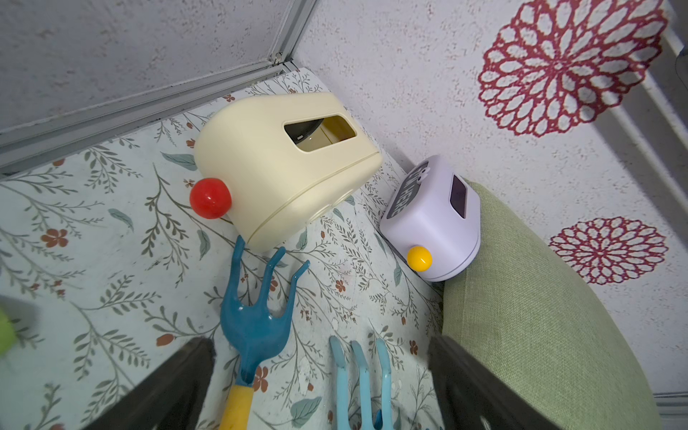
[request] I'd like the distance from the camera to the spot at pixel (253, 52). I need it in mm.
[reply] 437 mm
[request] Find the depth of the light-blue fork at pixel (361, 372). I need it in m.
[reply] 0.236 m
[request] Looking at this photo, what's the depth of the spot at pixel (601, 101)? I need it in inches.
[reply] 14.4 in
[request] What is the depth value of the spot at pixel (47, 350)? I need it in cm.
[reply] 14.2 cm
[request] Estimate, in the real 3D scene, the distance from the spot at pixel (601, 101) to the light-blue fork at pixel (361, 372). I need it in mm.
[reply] 509 mm
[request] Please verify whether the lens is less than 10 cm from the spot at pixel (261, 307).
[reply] no
